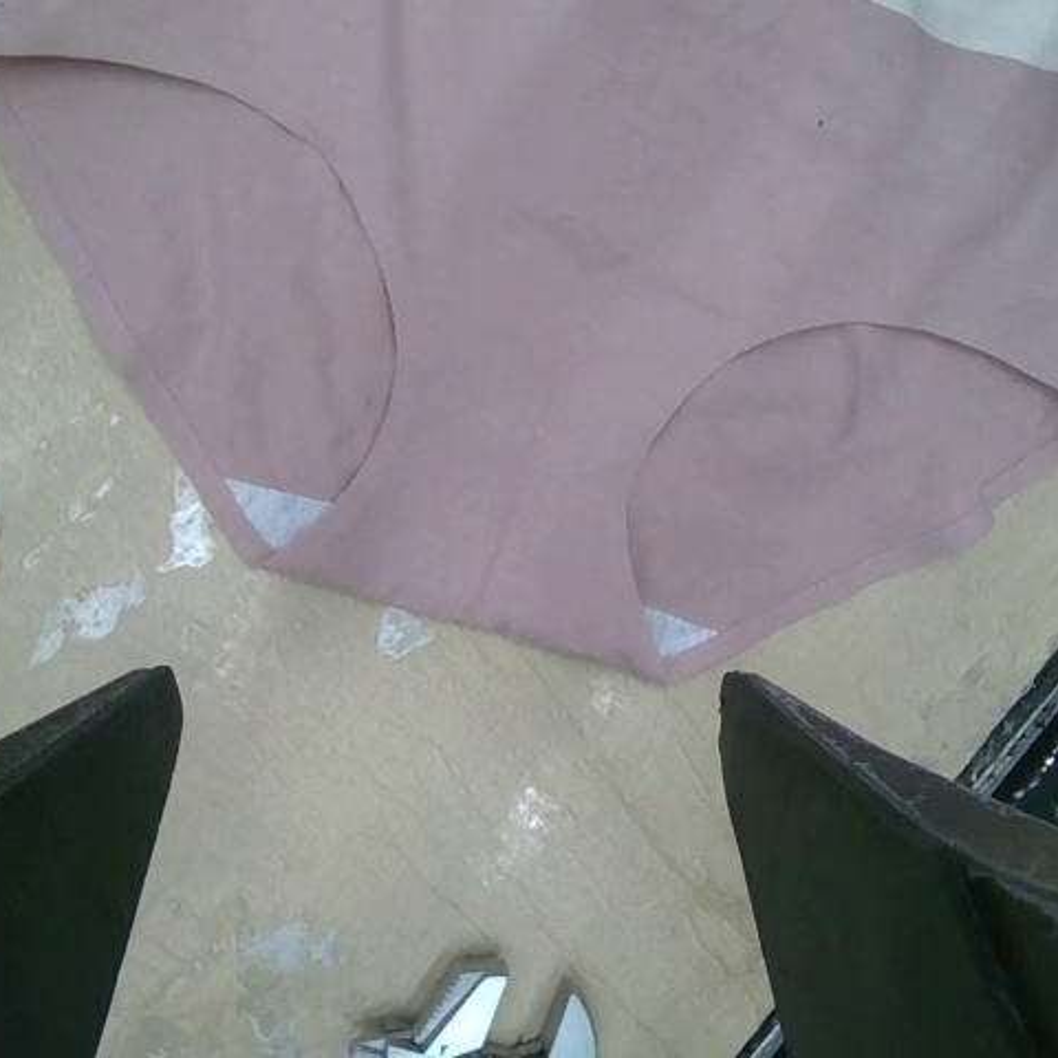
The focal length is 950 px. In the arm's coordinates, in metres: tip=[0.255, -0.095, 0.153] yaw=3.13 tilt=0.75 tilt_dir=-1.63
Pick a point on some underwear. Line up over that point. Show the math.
Underwear: pixel (594, 292)
Spot straight below the gripper: (445, 570)
Error right in the image ≈ 0.044 m
Error up in the image ≈ 0.085 m
Image right, in the arm's axes = (cos(yaw), sin(yaw)) = (cos(3.13), sin(3.13)) = (-1.000, 0.012)
Image up, in the arm's axes = (-sin(yaw), cos(yaw)) = (-0.012, -1.000)
Move = error right × image right + error up × image up = 0.044 × (-1.000, 0.012) + 0.085 × (-0.012, -1.000) = (-0.045, -0.084) m
Goal = tip + move = (0.255, -0.095) + (-0.045, -0.084) = (0.210, -0.179) m
Length of the move = √((-0.045)² + (-0.084)²) = 0.095 m
Lined up before the move (within 0.02 m)? 0.095 ≥ 0.02, so no
